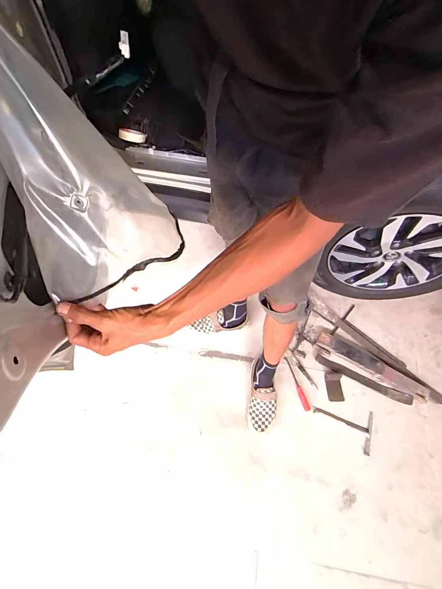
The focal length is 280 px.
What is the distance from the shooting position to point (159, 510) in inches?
34.72

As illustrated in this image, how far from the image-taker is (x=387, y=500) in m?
0.90

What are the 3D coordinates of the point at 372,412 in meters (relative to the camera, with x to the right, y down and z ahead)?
(0.553, 0.430, 1.031)

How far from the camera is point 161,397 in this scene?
103.7cm

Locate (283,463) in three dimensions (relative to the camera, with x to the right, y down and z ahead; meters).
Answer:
(0.207, 0.562, 0.941)

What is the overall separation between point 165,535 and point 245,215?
3.194ft

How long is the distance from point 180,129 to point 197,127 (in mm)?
62

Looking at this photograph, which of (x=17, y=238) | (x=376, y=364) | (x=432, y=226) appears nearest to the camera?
(x=17, y=238)

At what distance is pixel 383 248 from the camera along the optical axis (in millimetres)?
962

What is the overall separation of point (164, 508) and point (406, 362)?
3.354ft

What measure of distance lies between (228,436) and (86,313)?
787 mm

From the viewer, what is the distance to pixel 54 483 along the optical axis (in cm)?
84.6

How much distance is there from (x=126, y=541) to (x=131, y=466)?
19.2 centimetres

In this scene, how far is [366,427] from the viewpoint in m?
1.01

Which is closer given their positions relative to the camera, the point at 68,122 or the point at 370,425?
the point at 68,122

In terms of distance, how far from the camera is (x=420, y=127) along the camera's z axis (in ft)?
0.58

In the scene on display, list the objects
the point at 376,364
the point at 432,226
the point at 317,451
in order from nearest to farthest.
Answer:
1. the point at 432,226
2. the point at 317,451
3. the point at 376,364

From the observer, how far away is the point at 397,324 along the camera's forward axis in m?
1.18

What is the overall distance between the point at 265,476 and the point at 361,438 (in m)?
0.37

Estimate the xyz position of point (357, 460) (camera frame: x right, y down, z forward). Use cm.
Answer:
(46.5, 56.6, 96.3)

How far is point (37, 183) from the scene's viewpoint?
296 millimetres

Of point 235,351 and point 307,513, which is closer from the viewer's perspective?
point 307,513

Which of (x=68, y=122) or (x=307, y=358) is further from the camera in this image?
(x=307, y=358)
